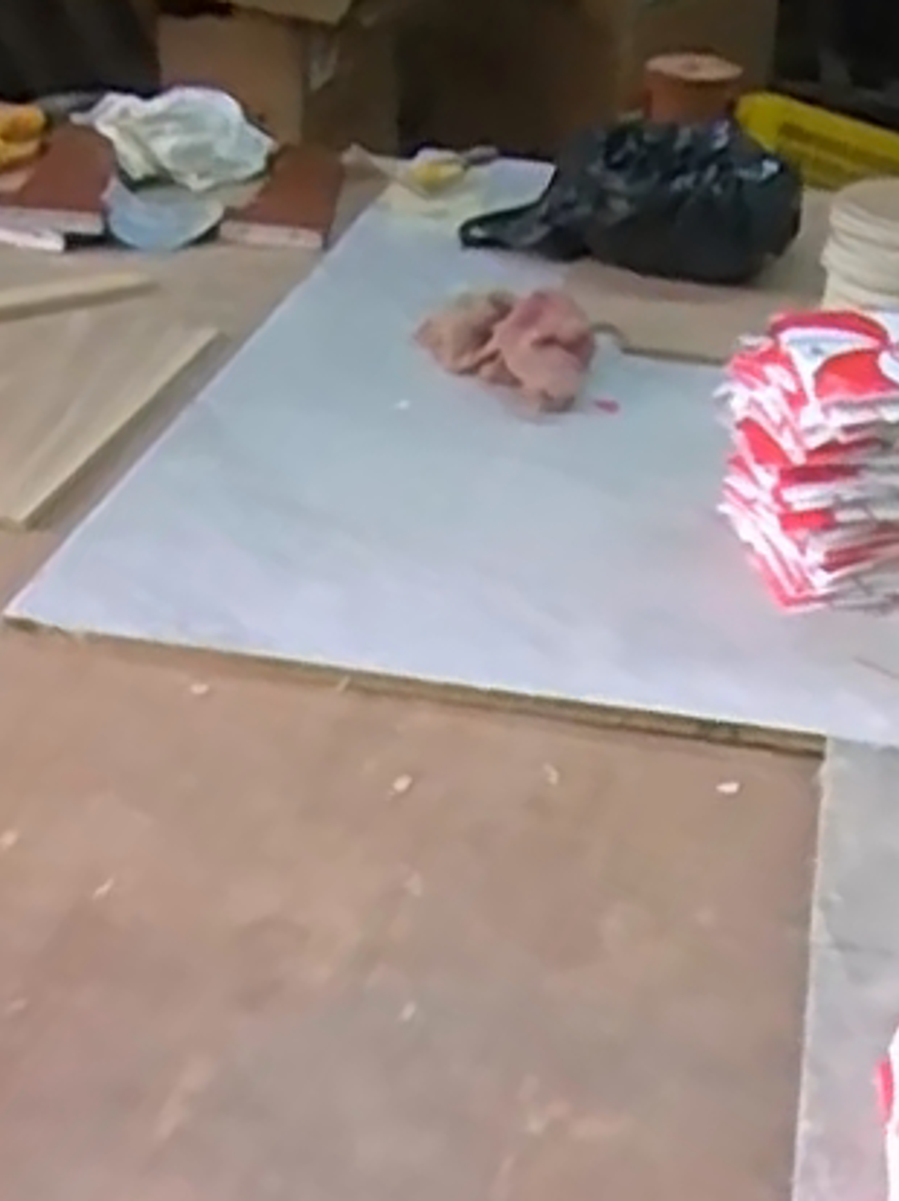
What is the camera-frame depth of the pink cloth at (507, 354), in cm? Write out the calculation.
Edge pixels: (416, 340), (594, 340)
Actual span parallel to the image plane ~ 11.5 cm
Span in pixels = 594 - 416 = 178 px
Focal length ~ 1680 px
Distance from the camera = focal length * actual span / span in pixels = 1680 * 11.5 / 178 = 108.5 cm
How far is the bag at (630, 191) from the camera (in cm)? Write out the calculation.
Edge pixels: (473, 219), (783, 253)
Actual span parallel to the image plane ~ 23.0 cm
Span in pixels = sqrt((783 - 473)**2 + (253 - 219)**2) = 312 px
Distance from the camera = focal length * actual span / span in pixels = 1680 * 23.0 / 312 = 123.8 cm
